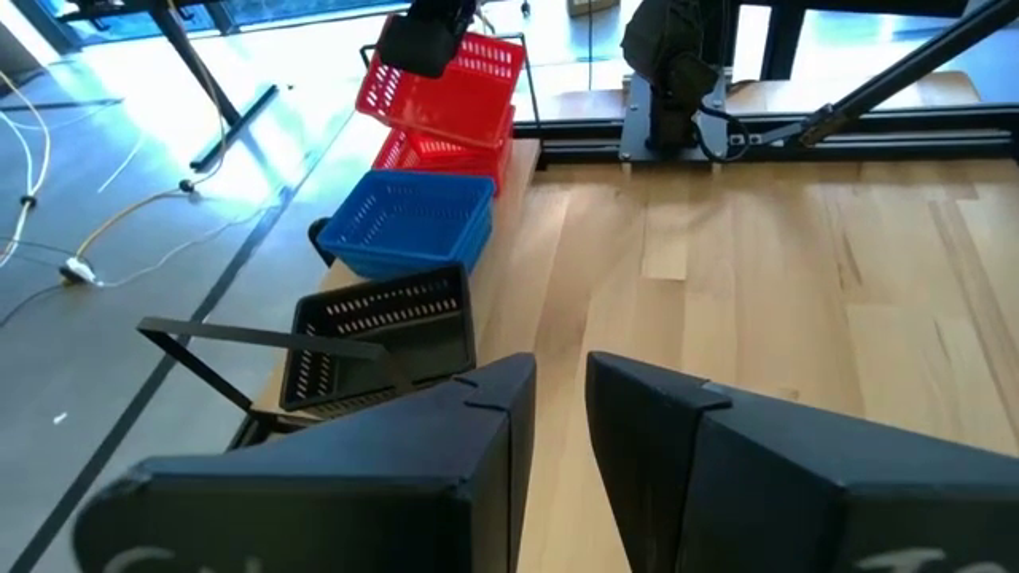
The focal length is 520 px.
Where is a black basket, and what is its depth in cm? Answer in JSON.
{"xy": [405, 312], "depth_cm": 50.0}
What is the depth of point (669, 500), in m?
0.065
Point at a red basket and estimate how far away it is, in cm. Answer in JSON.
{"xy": [451, 109], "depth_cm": 60.3}
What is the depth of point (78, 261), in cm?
212.2
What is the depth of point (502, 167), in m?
0.636
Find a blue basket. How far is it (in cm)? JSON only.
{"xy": [408, 225], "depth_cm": 60.1}
